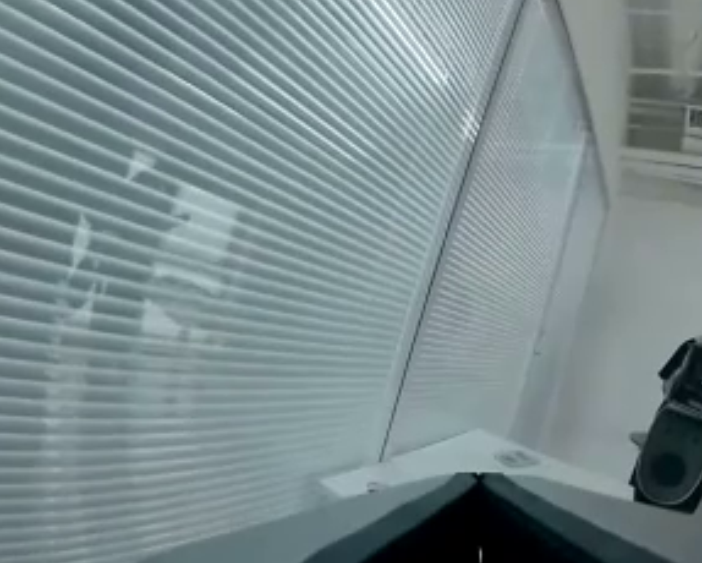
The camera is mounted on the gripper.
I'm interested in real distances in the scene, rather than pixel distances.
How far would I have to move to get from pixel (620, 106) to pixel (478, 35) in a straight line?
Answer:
about 200.0 cm
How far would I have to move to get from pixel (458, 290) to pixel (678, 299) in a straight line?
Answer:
about 249.9 cm
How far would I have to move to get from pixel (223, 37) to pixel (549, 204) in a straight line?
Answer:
about 137.4 cm
